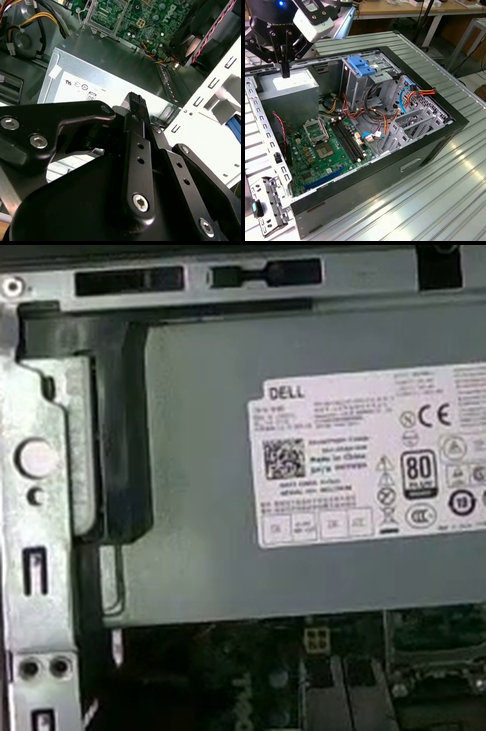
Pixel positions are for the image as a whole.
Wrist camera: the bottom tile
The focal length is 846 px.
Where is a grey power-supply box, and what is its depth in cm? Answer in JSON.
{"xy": [357, 461], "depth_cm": 21.5}
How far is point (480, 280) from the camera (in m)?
0.21
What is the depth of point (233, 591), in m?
0.21
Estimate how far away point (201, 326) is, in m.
0.21
